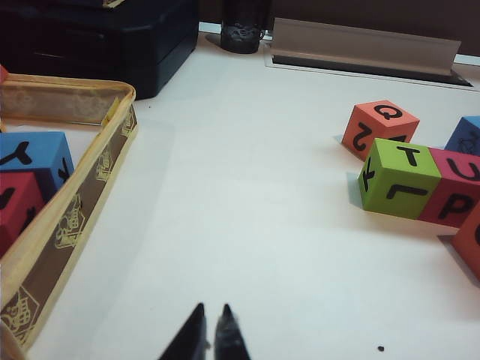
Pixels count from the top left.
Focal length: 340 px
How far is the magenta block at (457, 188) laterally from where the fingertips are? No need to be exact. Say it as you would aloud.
one hundred eighty-six millimetres to the right
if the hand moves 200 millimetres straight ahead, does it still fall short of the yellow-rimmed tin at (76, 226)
nope
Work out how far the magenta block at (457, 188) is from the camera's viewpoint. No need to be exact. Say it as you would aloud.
two hundred eighty-nine millimetres
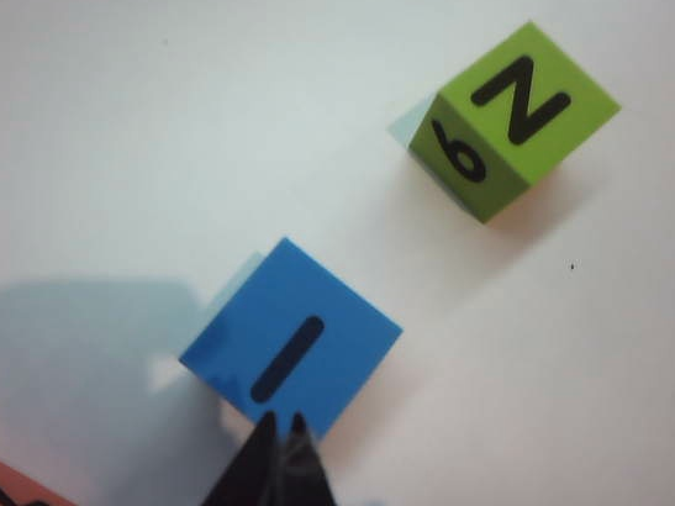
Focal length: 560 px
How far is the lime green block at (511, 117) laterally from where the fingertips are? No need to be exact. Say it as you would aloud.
seventy-two millimetres to the right
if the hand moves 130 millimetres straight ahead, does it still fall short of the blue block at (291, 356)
nope
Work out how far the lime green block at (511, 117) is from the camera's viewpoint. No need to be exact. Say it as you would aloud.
two hundred four millimetres
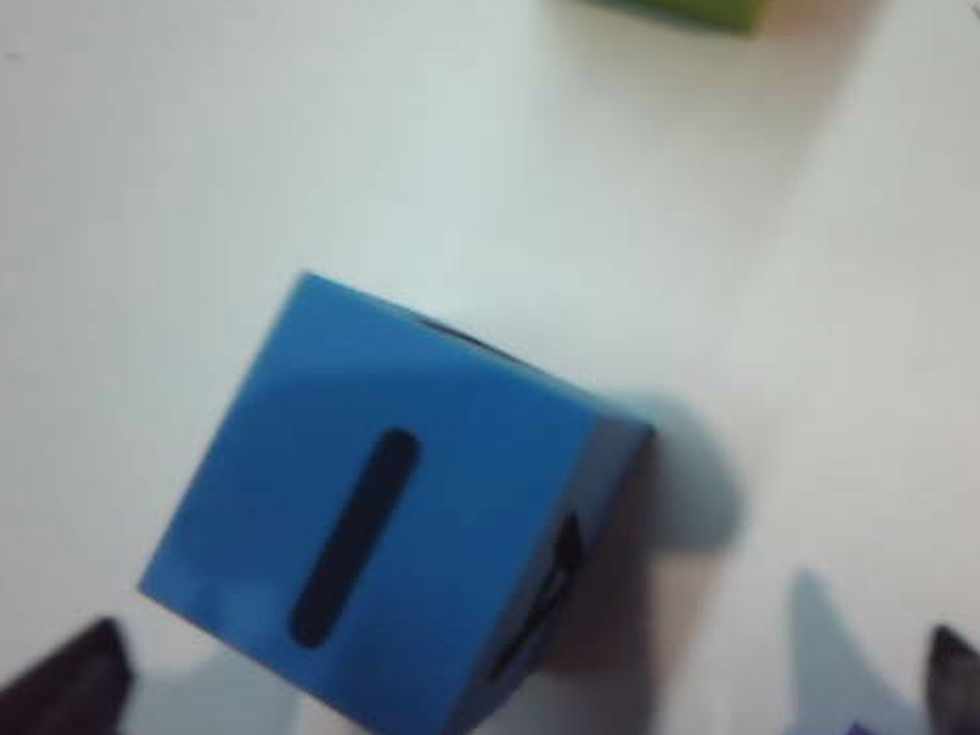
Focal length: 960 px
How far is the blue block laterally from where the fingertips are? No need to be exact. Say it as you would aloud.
twenty-one millimetres to the left
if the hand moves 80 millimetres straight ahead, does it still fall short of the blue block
nope
